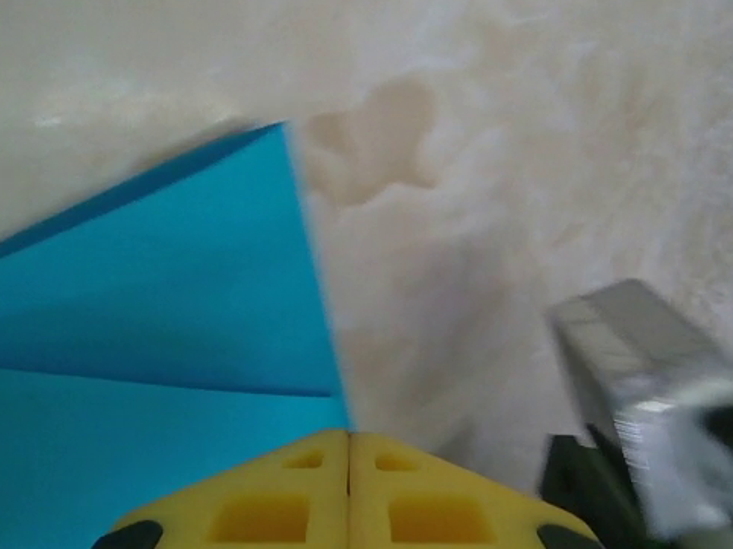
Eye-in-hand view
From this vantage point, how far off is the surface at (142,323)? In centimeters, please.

About 9.8cm from the camera.

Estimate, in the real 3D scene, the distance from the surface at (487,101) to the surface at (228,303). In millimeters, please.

Close to 92mm.

